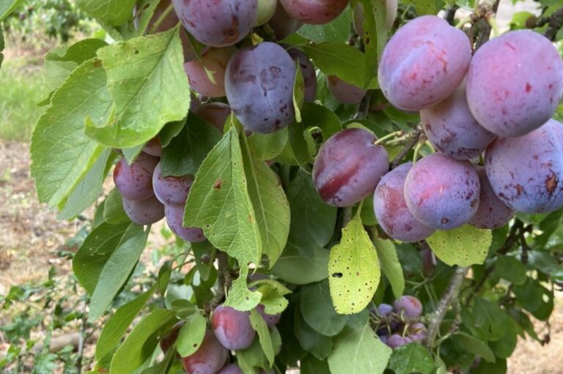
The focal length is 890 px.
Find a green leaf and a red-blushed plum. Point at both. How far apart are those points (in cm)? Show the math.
Green leaf: pixel (67, 133), depth: about 45.3 cm
Red-blushed plum: pixel (424, 63), depth: about 40.9 cm
Offset in the image plane: about 17.7 cm
Depth offset = 45.3 - 40.9 = 4.4 cm
Total distance = sqrt(offset in the image plane^2 + depth offset^2) = sqrt(17.7^2 + 4.4^2) = 18.2 cm
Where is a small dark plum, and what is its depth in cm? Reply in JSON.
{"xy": [349, 167], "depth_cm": 49.8}
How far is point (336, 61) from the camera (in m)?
0.532
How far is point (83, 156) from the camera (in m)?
0.449
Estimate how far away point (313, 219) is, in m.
0.613
